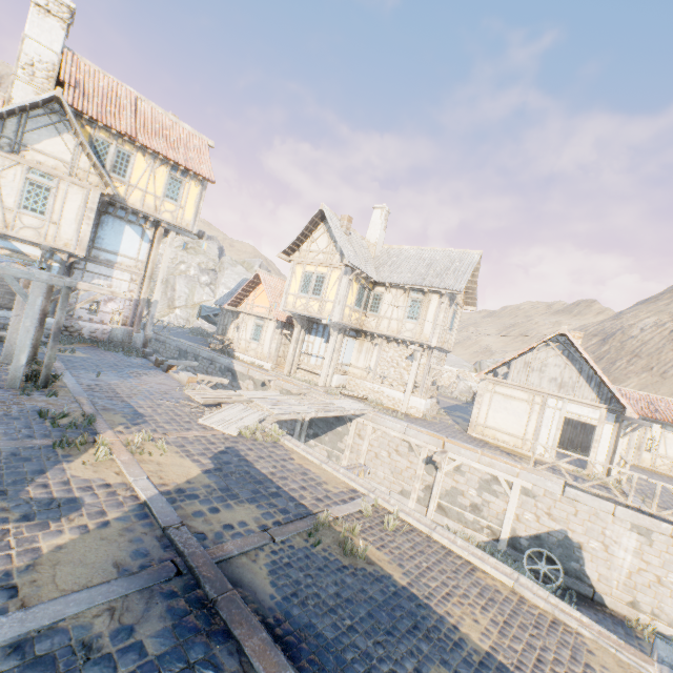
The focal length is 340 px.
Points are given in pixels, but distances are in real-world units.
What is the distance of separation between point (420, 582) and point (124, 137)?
20.0 metres

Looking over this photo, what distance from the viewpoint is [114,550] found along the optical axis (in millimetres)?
4156

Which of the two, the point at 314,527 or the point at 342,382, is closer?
the point at 314,527

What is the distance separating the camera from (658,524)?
1063 centimetres

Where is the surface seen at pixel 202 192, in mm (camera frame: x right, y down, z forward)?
(-7539, -8071, 18922)

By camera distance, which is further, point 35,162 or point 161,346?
point 161,346

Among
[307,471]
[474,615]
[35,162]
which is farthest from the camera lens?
[35,162]

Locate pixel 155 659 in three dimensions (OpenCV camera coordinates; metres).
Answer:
(-1.64, 2.92, 3.04)

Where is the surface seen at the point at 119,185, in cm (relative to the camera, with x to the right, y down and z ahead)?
(-1032, -718, 1600)

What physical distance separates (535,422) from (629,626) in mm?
7331

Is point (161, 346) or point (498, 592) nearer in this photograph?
point (498, 592)

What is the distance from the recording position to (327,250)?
61.8 ft

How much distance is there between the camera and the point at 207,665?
10.2ft

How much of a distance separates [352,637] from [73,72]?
874 inches

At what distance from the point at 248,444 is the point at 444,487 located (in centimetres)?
944

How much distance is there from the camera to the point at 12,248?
13672 millimetres

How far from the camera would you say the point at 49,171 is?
1386cm

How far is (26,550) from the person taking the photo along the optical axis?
385 cm

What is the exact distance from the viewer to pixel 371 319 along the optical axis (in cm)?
2038

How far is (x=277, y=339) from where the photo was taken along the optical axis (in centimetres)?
2253

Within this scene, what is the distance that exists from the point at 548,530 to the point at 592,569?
60.9 inches

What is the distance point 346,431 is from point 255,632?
1353 centimetres

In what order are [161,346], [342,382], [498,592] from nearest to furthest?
[498,592], [342,382], [161,346]
